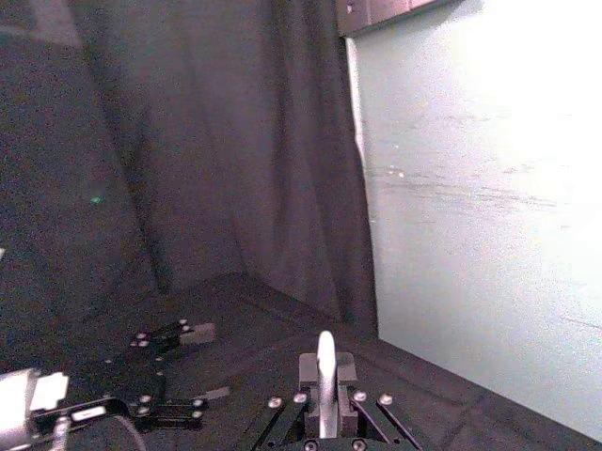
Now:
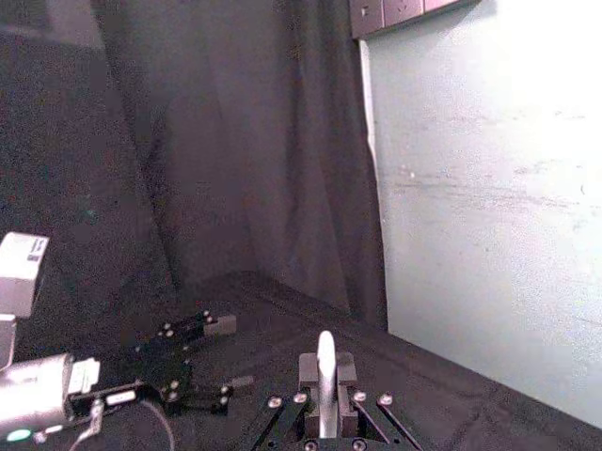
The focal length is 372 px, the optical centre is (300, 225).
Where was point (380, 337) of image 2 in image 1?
[370, 343]
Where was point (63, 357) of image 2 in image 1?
[26, 372]
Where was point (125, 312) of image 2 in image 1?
[108, 317]
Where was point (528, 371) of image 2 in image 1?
[518, 373]
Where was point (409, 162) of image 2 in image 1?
[398, 161]
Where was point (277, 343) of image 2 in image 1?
[260, 348]
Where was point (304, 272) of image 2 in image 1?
[292, 275]
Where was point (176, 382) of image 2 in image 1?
[147, 396]
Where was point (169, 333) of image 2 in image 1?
[143, 343]
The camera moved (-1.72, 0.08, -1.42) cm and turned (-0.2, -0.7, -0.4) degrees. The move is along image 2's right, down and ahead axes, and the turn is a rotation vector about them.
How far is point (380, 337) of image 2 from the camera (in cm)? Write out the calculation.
Same point in image 1: (370, 343)
Lens distortion: small
With the camera's turn undone = (370, 343) rotated by (0.2, 0.7, 0.4) degrees = (374, 342)
Disparity in x = 374 - 380 = -6 px, too small to triangulate
Estimated depth ≈ 53.0 cm
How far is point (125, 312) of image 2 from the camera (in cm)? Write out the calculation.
Same point in image 1: (108, 317)
Lens distortion: small
With the camera's turn undone = (108, 317) rotated by (0.2, 0.7, 0.4) degrees = (113, 314)
Disparity in x = 113 - 125 = -12 px
Pixels from centre = 113 - 300 = -187 px
Depth = (focal length × move right - pixels from centre × move ahead) / disparity = (372 × (-1.72) - (-187) × (-1.42)) / (-12) = (-639.84 - 265.54) / (-12) = -905.38 / (-12) = 75.4 cm
